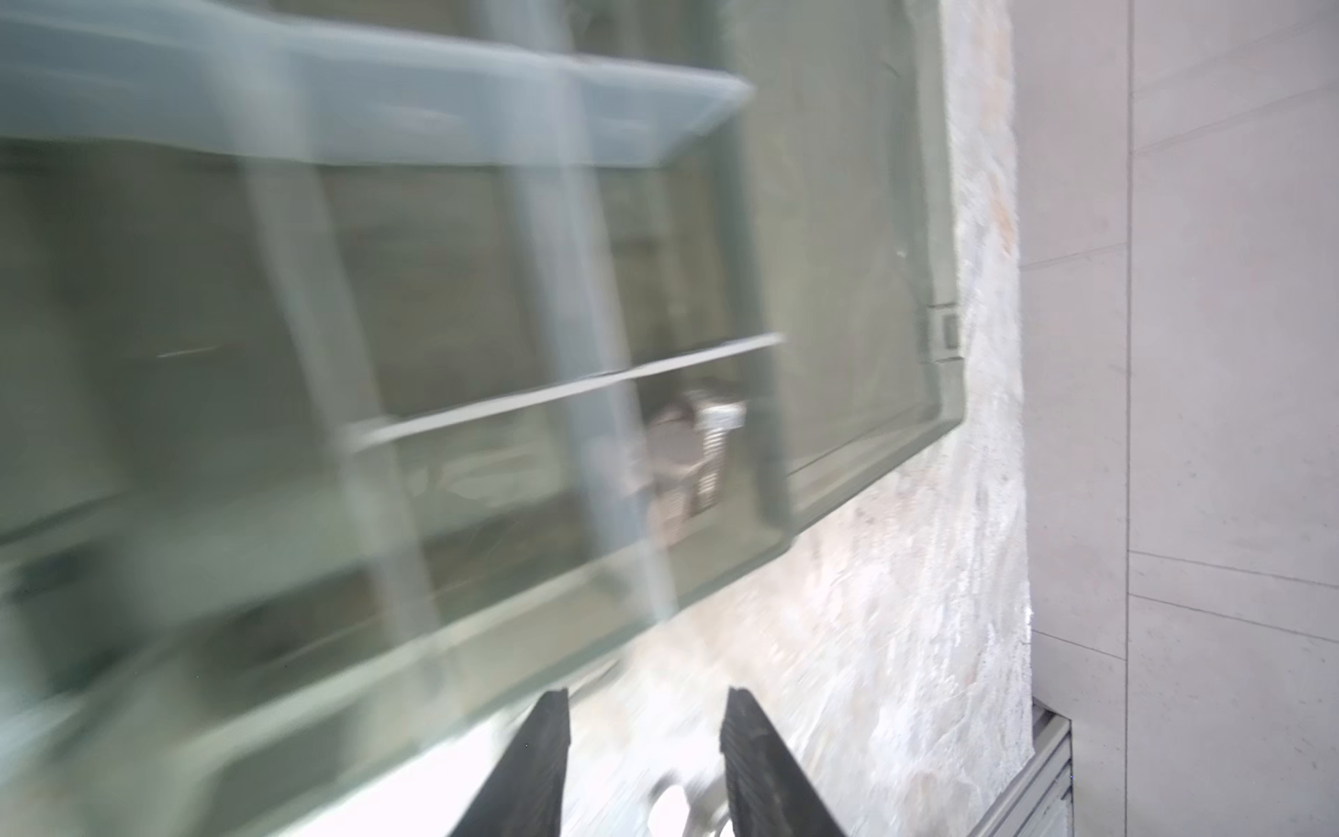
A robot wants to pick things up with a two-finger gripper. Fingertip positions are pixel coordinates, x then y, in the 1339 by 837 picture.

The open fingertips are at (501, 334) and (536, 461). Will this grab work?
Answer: Yes

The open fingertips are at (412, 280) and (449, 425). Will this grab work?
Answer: No

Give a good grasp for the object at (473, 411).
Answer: [[372, 446], [590, 376]]

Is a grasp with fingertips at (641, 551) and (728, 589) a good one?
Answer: No

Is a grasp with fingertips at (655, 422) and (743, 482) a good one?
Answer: Yes

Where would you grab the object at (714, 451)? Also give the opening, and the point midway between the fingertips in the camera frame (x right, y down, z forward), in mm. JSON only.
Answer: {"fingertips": [[659, 420], [742, 481]], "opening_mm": 54, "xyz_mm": [24, 4, 205]}

